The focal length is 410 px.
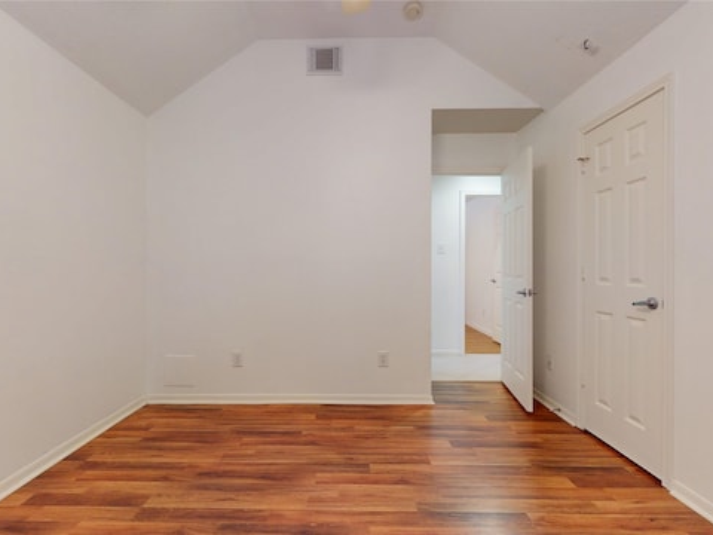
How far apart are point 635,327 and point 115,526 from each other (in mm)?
2791

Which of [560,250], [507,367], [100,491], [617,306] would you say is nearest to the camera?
[100,491]

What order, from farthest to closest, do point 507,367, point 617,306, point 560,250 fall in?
point 507,367, point 560,250, point 617,306

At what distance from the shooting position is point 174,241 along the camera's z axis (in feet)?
10.9

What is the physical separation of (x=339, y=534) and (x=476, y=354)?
155 inches

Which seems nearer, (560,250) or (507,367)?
(560,250)

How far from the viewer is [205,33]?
2876mm

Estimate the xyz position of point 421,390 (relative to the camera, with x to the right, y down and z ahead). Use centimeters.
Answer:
(52, 100, 336)

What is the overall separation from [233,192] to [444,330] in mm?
3132

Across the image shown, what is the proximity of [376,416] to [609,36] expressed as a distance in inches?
112

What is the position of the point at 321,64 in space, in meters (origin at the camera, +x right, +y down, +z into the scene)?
(-0.29, -1.64, 3.31)

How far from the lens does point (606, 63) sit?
8.59ft

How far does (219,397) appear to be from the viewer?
10.9ft

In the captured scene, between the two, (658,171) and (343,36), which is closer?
(658,171)

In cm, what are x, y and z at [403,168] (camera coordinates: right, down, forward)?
(38, -80, 335)

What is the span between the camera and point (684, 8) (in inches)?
80.4

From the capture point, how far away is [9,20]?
1993mm

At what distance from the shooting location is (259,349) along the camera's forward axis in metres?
3.35

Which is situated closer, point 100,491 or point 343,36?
point 100,491

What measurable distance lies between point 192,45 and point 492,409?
3511 millimetres

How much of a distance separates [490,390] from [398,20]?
10.3 ft

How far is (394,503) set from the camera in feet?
6.34

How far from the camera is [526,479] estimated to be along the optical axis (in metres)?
2.19
